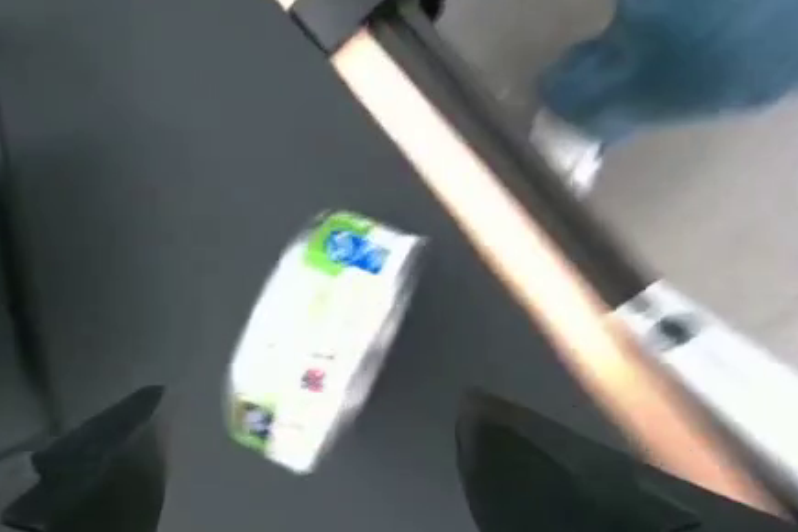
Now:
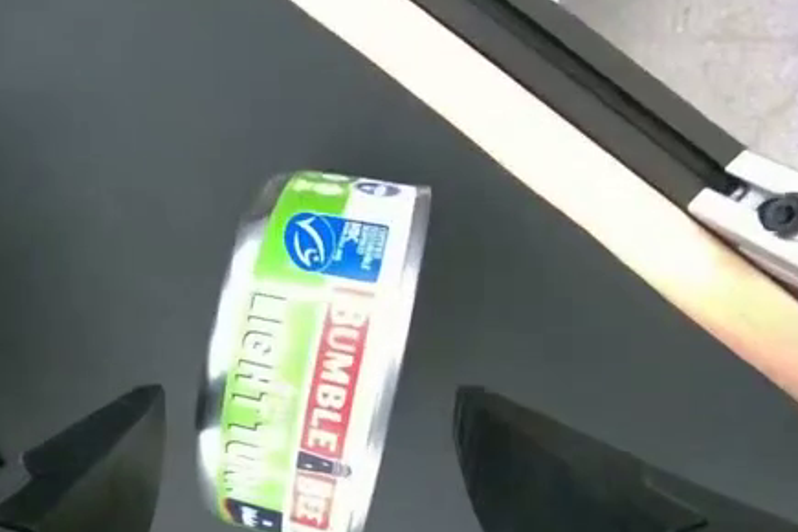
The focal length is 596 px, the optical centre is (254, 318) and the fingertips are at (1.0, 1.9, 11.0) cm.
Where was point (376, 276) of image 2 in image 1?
[376, 273]
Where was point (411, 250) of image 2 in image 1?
[403, 270]
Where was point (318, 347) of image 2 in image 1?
[332, 304]
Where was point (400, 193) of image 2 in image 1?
[405, 236]
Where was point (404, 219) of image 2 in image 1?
[403, 250]
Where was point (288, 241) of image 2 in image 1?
[326, 244]
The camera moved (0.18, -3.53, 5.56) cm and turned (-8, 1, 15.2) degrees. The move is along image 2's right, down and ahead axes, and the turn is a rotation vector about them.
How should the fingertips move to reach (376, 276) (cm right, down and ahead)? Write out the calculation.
Match in image 1: (376, 273)
Lens distortion: small
Corrected for the turn = (376, 273) rotated by (8, -1, -15.2) degrees = (341, 159)
Shift in y = 159 − 276 = -117 px
Pixels from centre = 159 − 318 = -159 px
Depth = (focal length × move down − pixels from centre × move ahead) / shift = (596 × (-3.53) − (-159) × 5.56) / (-117) = (-2103.88 − (-884.04)) / (-117) = -1219.84 / (-117) = 10.4 cm
Right of the camera = (x − centre x) × depth / focal length = (376 − 254) × 10.4 / 596 = 2.1 cm
Down from the camera = (y − centre y) × depth / focal length = (276 − 318) × 10.4 / 596 = -0.7 cm
From the fingertips = (right, down, depth) − fingertips = (2.1, -0.7, 10.4) − (1.0, 1.9, 11.0) = (1.1, -2.6, -0.6) cm
Between the fingers? no
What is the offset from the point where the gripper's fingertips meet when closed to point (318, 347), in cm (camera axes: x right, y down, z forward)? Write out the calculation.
Match in image 1: (332, 304)
Lens distortion: small
Corrected for the turn = (332, 304) rotated by (8, -1, -15.2) degrees = (305, 202)
Shift in y = 202 − 347 = -145 px
Pixels from centre = 202 − 318 = -116 px
Depth = (focal length × move down − pixels from centre × move ahead) / shift = (596 × (-3.53) − (-116) × 5.56) / (-145) = (-2103.88 − (-644.96)) / (-145) = -1458.92 / (-145) = 10.1 cm
Right of the camera = (x − centre x) × depth / focal length = (318 − 254) × 10.1 / 596 = 1.1 cm
Down from the camera = (y − centre y) × depth / focal length = (347 − 318) × 10.1 / 596 = 0.5 cm
From the fingertips = (right, down, depth) − fingertips = (1.1, 0.5, 10.1) − (1.0, 1.9, 11.0) = (0.1, -1.4, -0.9) cm
Between the fingers? maybe
